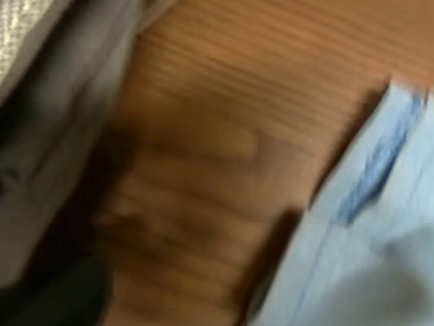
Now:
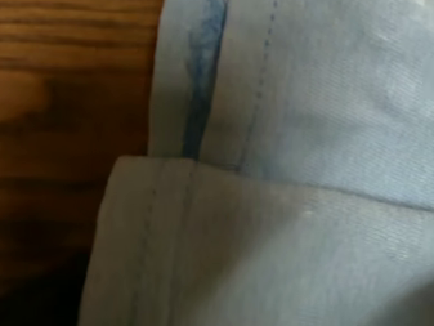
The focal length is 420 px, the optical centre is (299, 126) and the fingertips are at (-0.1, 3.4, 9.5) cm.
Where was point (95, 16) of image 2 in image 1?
[305, 111]
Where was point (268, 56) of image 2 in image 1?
[420, 180]
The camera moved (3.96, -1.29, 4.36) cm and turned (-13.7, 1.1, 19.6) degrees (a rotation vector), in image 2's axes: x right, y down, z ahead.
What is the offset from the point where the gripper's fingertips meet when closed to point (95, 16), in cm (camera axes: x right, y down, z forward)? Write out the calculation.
In image 1: (305, 111)
Lens distortion: small
Corrected for the turn = (305, 111) rotated by (13.7, -1.1, -19.6) degrees = (274, 10)
Disparity in x = 274 - 95 = 179 px
Pixels from centre = 274 - 299 = -25 px
Depth = (focal length * move right - pixels from centre * move ahead) / disparity = (420 * 3.96 - (-25) * 4.36) / 179 = (1663.2 - (-109)) / 179 = 1772.2 / 179 = 9.9 cm
Right of the camera = (x - centre x) * depth / focal length = (95 - 299) * 9.9 / 420 = -4.8 cm
Down from the camera = (y - centre y) * depth / focal length = (16 - 126) * 9.9 / 420 = -2.6 cm
From the fingertips = (right, down, depth) - fingertips = (-4.8, -2.6, 9.9) - (-0.1, 3.4, 9.5) = (-4.7, -6.0, 0.4) cm
Between the fingers? no
